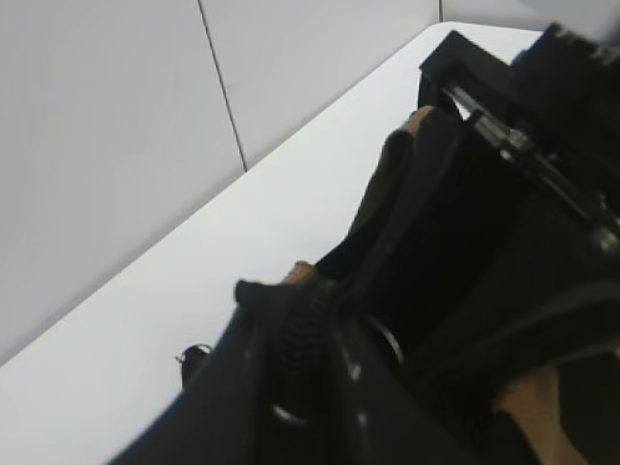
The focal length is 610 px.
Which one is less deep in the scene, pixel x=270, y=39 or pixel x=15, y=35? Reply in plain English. Pixel x=15, y=35 is closer to the camera.
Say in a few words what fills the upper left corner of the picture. a pale grey wall or panel
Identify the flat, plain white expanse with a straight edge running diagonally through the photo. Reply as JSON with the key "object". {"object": "white tabletop or similar flat surface"}
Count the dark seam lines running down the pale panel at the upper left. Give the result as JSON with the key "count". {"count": 1}
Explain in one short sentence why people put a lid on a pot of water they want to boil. A lid traps heat so the water boils sooner.
